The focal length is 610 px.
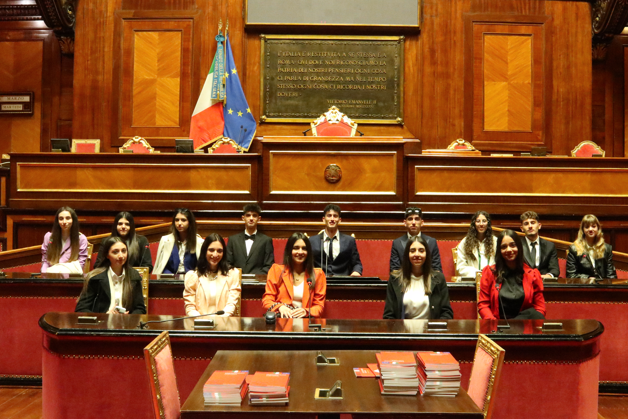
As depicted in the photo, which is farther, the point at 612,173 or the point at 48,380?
the point at 612,173

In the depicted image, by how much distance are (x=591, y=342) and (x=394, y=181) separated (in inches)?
127

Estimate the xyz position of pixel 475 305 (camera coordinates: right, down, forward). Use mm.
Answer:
(1118, 659, 4197)

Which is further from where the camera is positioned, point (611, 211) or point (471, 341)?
point (611, 211)

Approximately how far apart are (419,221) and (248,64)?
13.8 feet

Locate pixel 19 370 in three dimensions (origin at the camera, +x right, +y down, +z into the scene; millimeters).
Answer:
(-2054, 1120, 4266)

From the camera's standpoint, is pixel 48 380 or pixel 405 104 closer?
pixel 48 380

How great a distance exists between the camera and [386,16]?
320 inches

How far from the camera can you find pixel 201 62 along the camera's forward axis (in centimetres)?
819

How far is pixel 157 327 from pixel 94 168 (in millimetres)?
3688

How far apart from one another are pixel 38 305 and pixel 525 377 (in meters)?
3.21

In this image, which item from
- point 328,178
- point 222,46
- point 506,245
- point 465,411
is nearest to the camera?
point 465,411

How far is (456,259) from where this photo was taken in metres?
5.31

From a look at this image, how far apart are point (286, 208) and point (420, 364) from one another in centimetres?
389

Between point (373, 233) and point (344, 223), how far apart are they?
31 cm

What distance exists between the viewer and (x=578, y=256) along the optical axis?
4944mm

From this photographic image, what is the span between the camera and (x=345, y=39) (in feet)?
27.1

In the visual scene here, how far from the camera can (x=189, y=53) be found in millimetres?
8181

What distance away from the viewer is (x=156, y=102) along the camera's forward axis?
322 inches

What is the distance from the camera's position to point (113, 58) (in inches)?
323

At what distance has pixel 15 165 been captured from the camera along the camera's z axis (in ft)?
20.7

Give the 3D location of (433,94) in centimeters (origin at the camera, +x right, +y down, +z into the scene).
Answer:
(162, -156, 820)

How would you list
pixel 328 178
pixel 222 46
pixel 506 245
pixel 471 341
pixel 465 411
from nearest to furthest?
pixel 465 411
pixel 471 341
pixel 506 245
pixel 328 178
pixel 222 46
